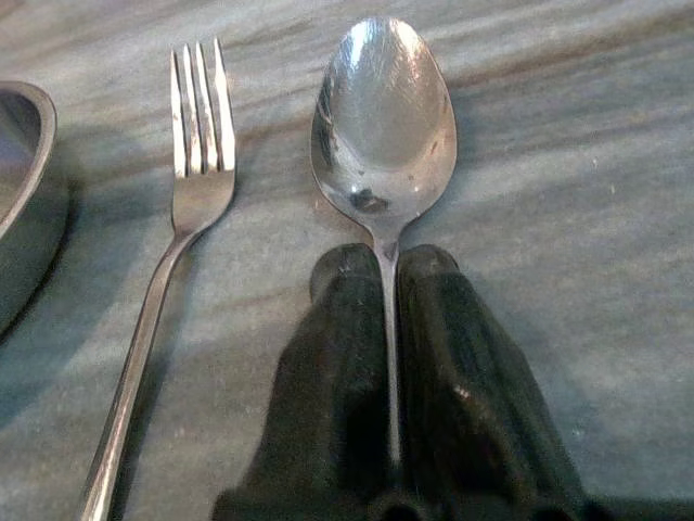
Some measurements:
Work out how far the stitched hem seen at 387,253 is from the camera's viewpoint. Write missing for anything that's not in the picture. missing
is there a shiny steel spoon here yep
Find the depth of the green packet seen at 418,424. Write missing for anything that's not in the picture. missing
